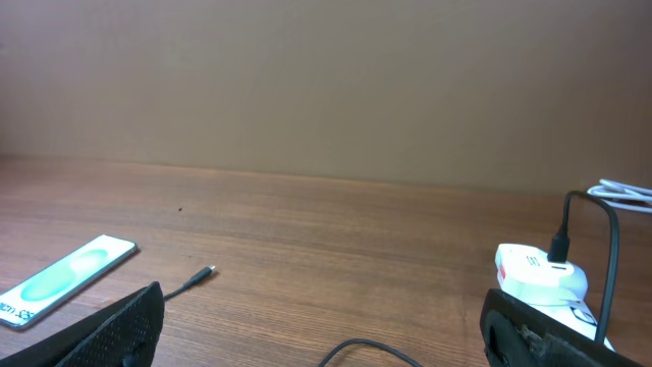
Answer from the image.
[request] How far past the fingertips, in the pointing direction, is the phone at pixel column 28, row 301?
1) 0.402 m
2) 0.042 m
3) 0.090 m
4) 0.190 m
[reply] 4
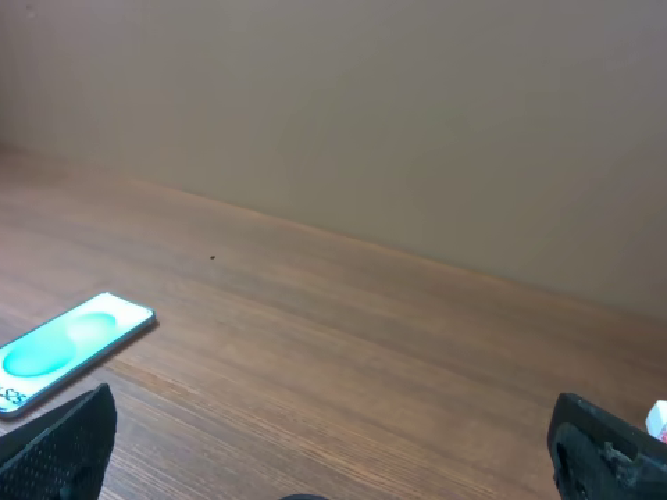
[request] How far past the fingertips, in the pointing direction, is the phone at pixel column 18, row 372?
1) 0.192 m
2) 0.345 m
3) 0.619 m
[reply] 1
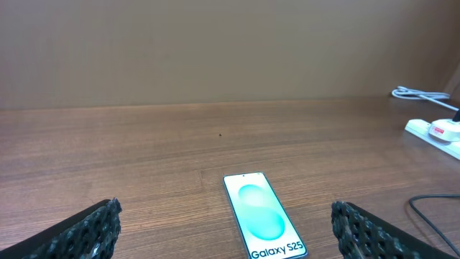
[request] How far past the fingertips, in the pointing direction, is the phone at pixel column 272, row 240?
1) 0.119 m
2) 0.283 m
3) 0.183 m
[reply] 1
